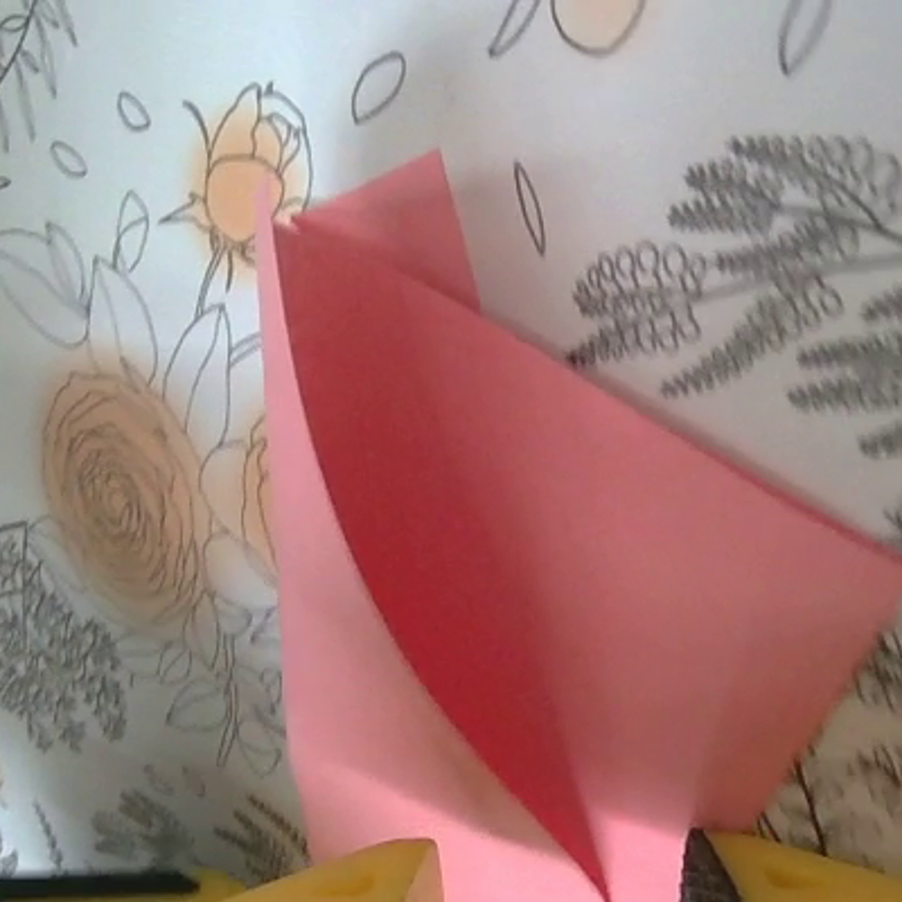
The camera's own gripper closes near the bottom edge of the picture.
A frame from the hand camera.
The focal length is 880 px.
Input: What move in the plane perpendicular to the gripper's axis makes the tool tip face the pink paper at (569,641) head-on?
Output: Left: 0.0in and up: 0.9in
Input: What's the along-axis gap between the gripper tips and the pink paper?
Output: About 0.4in
